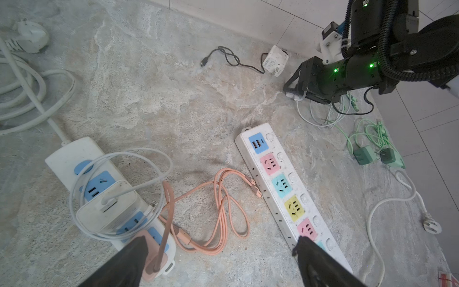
(1) Which way, right or left, must a person slide the white adapter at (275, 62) in this image to put it in line with the gripper?
Solution: Left.
(2) From the white power strip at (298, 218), which vertical direction in the image leads to the white adapter? Say up or down.
Solution: Up.
(3) In image terms, is the needed movement of the white power strip to the left or to the right to align it with the gripper?
Solution: Left.
(4) Moving the white adapter so it sits at the white power strip: farther from the camera, or closer to the camera?
Solution: Closer.
